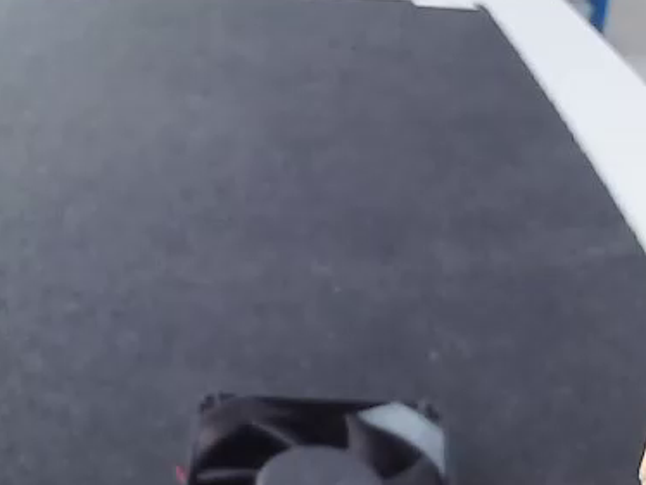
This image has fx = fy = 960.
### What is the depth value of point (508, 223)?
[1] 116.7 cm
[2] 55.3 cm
2

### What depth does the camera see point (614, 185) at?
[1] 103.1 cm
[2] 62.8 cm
2

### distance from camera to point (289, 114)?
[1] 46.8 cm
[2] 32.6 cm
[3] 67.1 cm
3

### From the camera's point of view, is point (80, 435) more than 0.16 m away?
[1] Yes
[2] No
1

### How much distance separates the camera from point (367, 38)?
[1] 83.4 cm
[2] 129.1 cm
1

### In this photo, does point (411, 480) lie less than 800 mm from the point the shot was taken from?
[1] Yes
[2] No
1

